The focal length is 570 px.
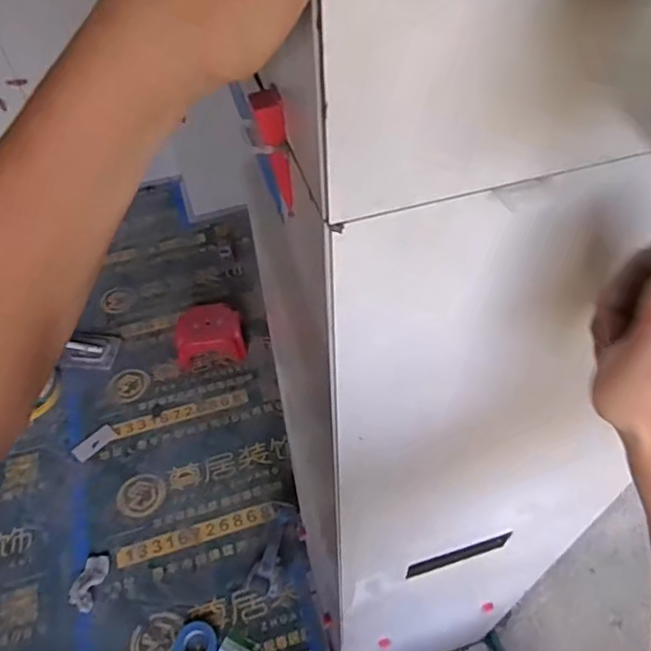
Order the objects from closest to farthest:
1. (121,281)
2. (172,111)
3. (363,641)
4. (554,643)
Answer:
(172,111) < (554,643) < (363,641) < (121,281)

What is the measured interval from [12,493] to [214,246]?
1.369 m

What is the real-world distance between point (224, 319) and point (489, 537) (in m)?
1.647

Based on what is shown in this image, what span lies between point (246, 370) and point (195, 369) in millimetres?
200

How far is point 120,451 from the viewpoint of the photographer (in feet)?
6.631

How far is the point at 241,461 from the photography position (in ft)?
6.670

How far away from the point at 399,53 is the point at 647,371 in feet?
0.589

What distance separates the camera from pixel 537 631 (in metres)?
1.322

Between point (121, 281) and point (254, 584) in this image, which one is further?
point (121, 281)

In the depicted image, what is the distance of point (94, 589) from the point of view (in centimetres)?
172.9

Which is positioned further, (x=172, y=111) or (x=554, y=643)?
(x=554, y=643)

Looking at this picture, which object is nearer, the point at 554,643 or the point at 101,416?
the point at 554,643

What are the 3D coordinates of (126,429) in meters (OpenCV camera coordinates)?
(-0.726, 0.379, 2.078)

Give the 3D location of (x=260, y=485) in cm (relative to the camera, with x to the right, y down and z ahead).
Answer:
(-22.8, 55.9, 198.2)

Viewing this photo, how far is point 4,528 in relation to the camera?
6.101 feet

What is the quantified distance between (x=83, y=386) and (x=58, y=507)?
0.455 metres

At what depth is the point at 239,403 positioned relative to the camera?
7.190 ft

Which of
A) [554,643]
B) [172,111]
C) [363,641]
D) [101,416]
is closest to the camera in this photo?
[172,111]

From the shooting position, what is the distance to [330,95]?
219 millimetres

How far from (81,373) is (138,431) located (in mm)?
338

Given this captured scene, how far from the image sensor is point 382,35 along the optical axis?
0.211 m

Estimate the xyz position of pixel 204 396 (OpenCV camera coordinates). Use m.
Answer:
(-0.467, 0.277, 2.200)

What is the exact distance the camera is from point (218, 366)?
226.6 cm
